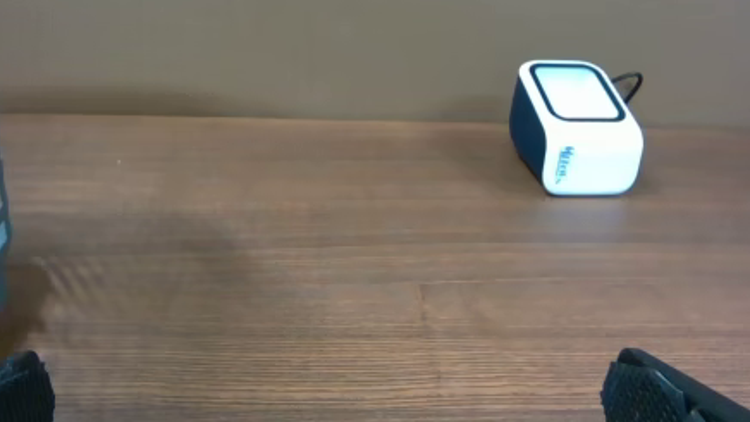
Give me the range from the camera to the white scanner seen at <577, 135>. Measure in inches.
18.7

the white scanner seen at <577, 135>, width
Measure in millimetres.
114

